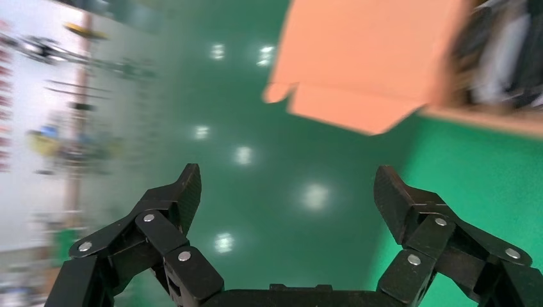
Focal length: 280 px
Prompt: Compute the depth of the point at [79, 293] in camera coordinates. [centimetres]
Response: around 7.4 centimetres

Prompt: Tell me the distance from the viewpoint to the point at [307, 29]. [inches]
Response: around 16.1 inches

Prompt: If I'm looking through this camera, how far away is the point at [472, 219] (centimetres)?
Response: around 29.2 centimetres

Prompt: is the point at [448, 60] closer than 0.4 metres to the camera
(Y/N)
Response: Y

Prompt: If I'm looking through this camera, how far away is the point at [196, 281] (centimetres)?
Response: around 7.8 centimetres

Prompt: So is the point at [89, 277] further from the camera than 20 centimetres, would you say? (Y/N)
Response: N

